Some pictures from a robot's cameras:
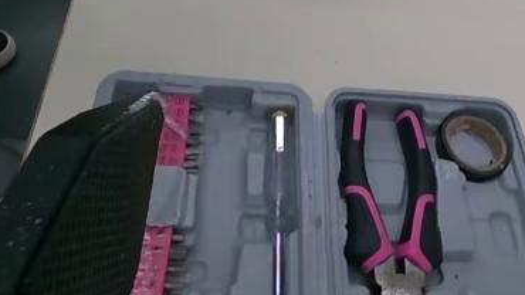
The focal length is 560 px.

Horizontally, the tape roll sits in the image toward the right.
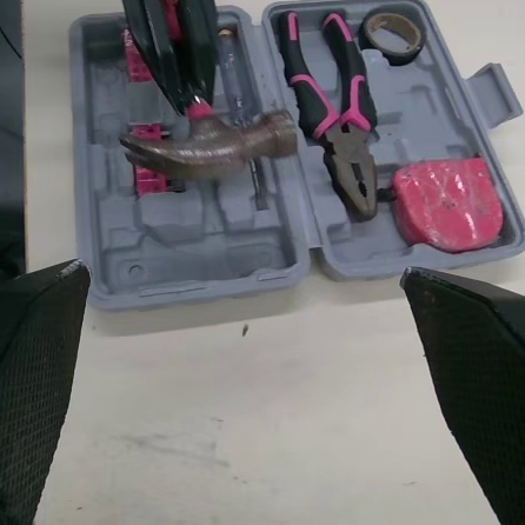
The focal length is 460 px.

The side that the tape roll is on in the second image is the right.
